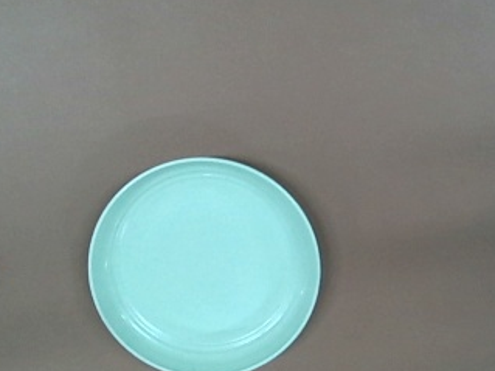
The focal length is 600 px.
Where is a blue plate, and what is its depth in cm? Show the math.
Location: (205, 260)
Edges: (89, 268), (318, 268)
Span in pixels = 318 - 89 = 229 px
Physical span ≈ 19.8 cm
Depth = focal length * physical span / span in pixels = 600 * 19.8 / 229 = 51.9 cm
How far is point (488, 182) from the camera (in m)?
0.521
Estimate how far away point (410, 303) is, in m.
0.544
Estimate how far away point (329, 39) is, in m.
0.498
